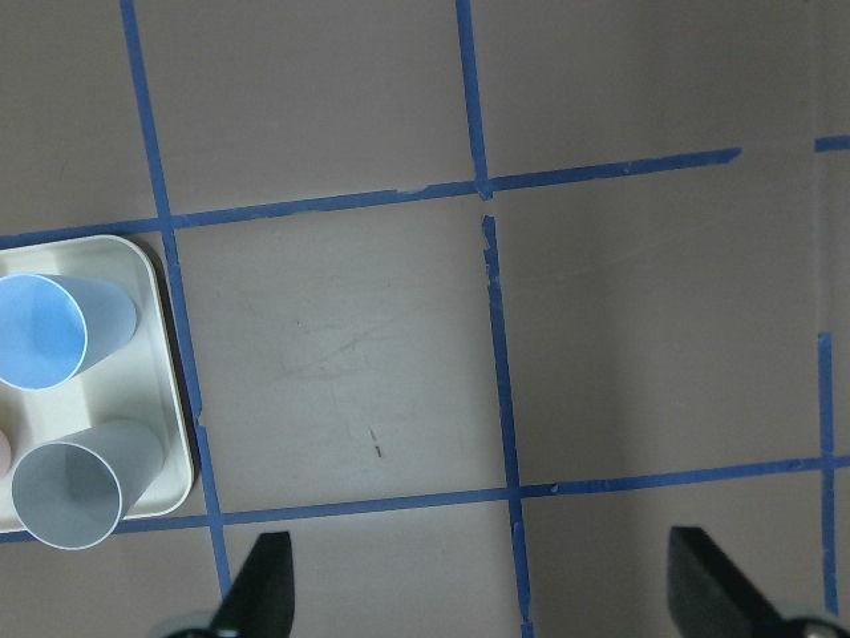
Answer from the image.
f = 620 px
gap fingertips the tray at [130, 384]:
401 millimeters
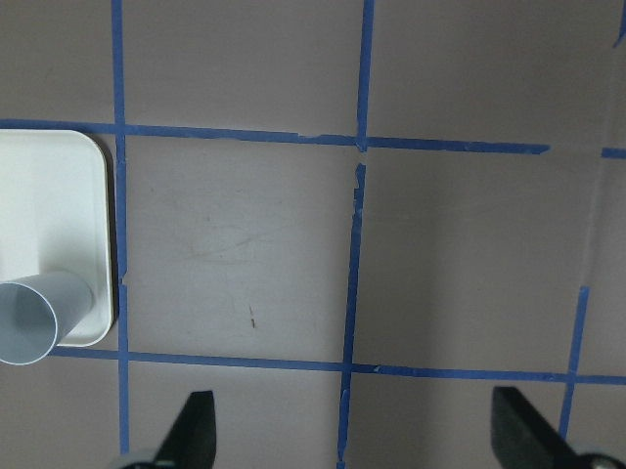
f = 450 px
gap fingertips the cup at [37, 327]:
406 millimeters
